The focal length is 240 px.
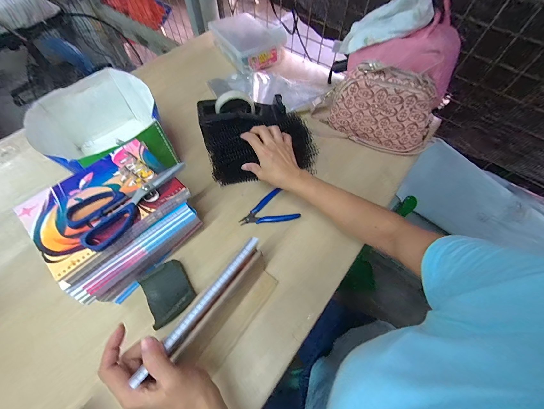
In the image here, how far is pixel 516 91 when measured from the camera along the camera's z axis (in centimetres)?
59.2

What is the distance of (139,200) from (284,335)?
31.4 cm

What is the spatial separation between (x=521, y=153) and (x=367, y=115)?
0.496 m

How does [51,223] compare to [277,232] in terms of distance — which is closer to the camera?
[51,223]

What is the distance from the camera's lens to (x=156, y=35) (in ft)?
4.235

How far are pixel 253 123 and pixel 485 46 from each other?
64.9 centimetres

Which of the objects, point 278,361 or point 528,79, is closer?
point 278,361

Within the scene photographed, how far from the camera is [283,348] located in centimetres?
38.7

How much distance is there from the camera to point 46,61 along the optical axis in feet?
6.332

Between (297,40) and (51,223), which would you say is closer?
(51,223)

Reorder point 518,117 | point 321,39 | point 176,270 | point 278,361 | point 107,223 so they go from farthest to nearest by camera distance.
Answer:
point 321,39 → point 518,117 → point 176,270 → point 278,361 → point 107,223

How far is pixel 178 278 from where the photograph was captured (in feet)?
1.368

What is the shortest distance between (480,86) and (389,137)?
0.289 m

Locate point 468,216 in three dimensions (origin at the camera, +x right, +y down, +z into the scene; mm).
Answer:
(668, 42, 818)

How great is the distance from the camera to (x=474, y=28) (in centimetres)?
57.7

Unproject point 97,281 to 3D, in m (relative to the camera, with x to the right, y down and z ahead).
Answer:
(-0.253, 0.112, 0.348)

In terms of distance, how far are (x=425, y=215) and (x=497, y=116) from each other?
0.391m

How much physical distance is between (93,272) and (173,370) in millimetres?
195

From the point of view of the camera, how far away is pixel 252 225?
19.41 inches

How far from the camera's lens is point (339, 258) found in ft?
1.526

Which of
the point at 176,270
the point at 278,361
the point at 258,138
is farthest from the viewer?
the point at 258,138

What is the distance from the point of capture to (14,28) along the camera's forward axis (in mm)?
1687

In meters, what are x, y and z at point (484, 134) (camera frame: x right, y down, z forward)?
(0.611, -0.202, 0.691)
